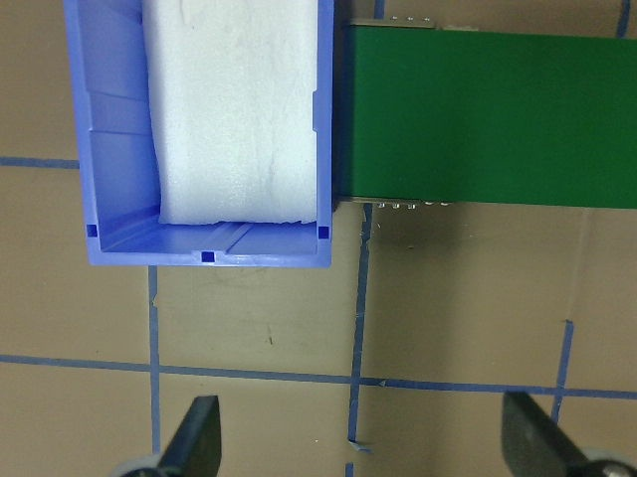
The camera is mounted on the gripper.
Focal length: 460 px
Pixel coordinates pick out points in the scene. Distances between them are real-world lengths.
<question>How much is the distance from the spot at pixel <536, 169> to the spot at pixel <96, 97>?</question>
<answer>around 38.5 centimetres</answer>
<question>Tell me the depth offset from the spot at pixel <201, 73> to the spot at pixel <550, 414>.</question>
<answer>around 9.8 centimetres</answer>
<question>Determine whether the spot at pixel <96, 97> is located at a distance greater than 20 centimetres from the camera. Answer yes or no.</question>
<answer>yes</answer>
